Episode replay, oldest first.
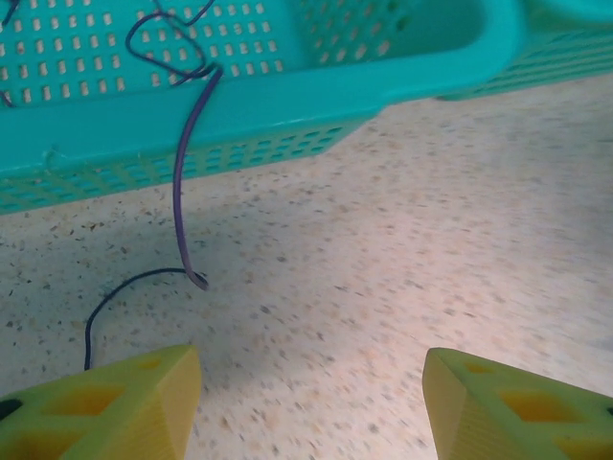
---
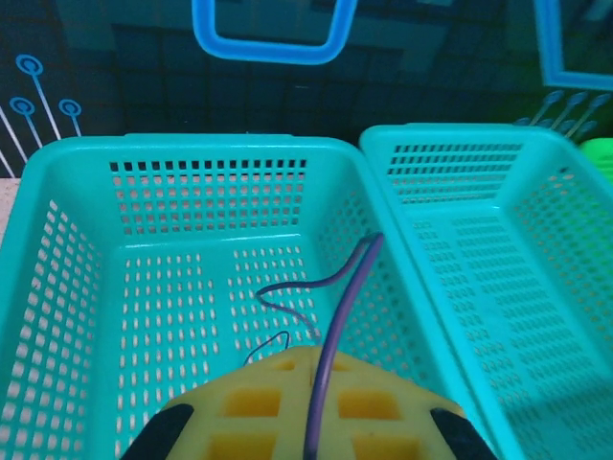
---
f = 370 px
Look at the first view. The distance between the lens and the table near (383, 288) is 195 mm.
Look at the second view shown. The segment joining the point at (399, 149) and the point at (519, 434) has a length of 279 mm.
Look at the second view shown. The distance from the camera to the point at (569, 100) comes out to 449 mm.
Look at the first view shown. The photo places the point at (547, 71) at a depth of 223 mm.
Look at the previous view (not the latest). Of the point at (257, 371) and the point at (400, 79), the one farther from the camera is the point at (257, 371).
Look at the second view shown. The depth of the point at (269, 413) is 72 mm.
